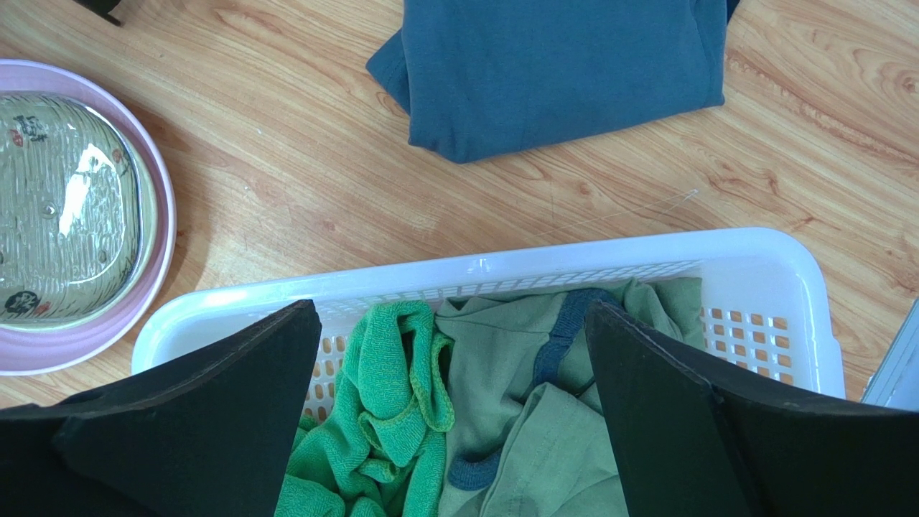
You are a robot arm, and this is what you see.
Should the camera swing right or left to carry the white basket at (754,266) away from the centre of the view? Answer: left
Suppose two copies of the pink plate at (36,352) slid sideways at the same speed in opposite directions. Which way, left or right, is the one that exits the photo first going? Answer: left
